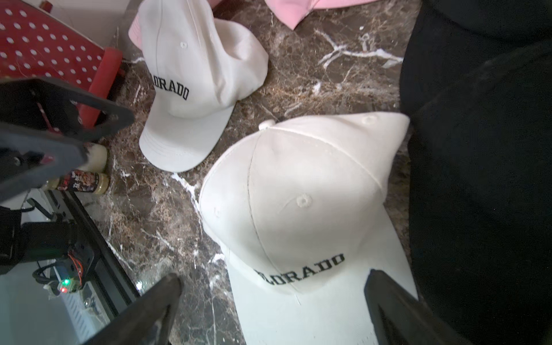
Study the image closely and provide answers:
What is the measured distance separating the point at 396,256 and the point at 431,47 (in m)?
0.174

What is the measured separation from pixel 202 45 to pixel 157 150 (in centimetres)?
15.6

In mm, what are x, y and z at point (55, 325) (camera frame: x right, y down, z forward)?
(-398, 260, 348)

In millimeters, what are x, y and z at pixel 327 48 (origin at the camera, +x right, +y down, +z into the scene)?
(62, -137, 229)

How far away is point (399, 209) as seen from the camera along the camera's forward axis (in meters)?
0.169

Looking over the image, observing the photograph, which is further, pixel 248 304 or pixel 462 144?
pixel 248 304

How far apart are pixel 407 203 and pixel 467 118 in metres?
0.084

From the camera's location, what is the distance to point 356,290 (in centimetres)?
17.1

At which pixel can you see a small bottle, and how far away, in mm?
(84, 178), 336 mm

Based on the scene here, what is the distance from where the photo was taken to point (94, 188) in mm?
351

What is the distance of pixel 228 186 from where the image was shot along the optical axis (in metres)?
0.134

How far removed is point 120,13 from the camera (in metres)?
0.540

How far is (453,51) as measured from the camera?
16.0 centimetres

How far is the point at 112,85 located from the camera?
1.444 feet

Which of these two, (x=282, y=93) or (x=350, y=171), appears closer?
(x=350, y=171)

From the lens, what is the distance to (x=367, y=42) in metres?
0.210

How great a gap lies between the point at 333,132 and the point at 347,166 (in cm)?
2.3

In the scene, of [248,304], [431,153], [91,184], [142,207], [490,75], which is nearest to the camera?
[490,75]
